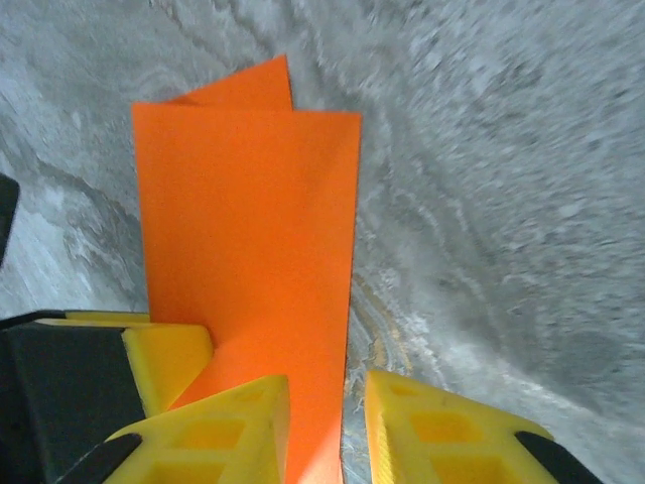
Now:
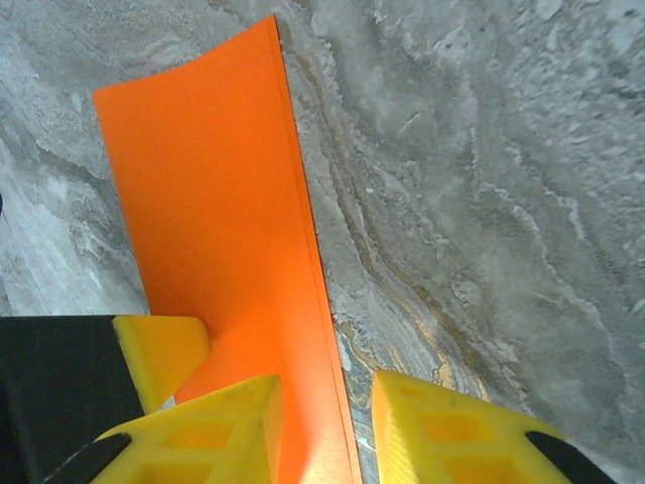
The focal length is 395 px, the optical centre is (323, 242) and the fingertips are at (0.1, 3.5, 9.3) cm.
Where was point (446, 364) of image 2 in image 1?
[379, 339]
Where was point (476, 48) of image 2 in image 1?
[388, 88]
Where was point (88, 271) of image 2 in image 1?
[79, 275]
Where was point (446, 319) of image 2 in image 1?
[377, 300]
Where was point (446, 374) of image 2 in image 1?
[379, 347]
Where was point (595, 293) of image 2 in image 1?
[476, 273]
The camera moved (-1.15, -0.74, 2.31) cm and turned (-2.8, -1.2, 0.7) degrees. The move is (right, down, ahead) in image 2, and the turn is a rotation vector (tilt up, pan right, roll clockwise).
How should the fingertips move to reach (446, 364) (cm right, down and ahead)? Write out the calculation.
Same point in image 1: (379, 339)
Lens distortion: small
Without the rotation = (379, 339) rotated by (2.8, 1.2, -0.7) degrees = (388, 318)
Shift in x = 388 - 446 = -58 px
Pixels from centre = 388 - 323 = 65 px
Depth = (focal length * move right - pixels from centre * move ahead) / shift = (395 * (-1.15) - 65 * 2.31) / (-58) = (-454.25 - 150.15) / (-58) = -604.4 / (-58) = 10.4 cm
Right of the camera = (x - centre x) * depth / focal length = (446 - 323) * 10.4 / 395 = 3.2 cm
Down from the camera = (y - centre y) * depth / focal length = (364 - 242) * 10.4 / 395 = 3.2 cm
Offset = (right, down, depth) - fingertips = (3.2, 3.2, 10.4) - (0.1, 3.5, 9.3) = (3.1, -0.3, 1.1) cm
Between the fingers? maybe
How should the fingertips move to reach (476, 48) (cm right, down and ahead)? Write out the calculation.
Same point in image 1: (388, 88)
Lens distortion: small
Without the rotation = (388, 88) rotated by (2.8, 1.2, -0.7) degrees = (396, 64)
Shift in x = 396 - 476 = -80 px
Pixels from centre = 396 - 323 = 73 px
Depth = (focal length * move right - pixels from centre * move ahead) / shift = (395 * (-1.15) - 73 * 2.31) / (-80) = (-454.25 - 168.63) / (-80) = -622.88 / (-80) = 7.8 cm
Right of the camera = (x - centre x) * depth / focal length = (476 - 323) * 7.8 / 395 = 3.0 cm
Down from the camera = (y - centre y) * depth / focal length = (48 - 242) * 7.8 / 395 = -3.8 cm
Offset = (right, down, depth) - fingertips = (3.0, -3.8, 7.8) - (0.1, 3.5, 9.3) = (2.9, -7.3, -1.5) cm
Between the fingers? no
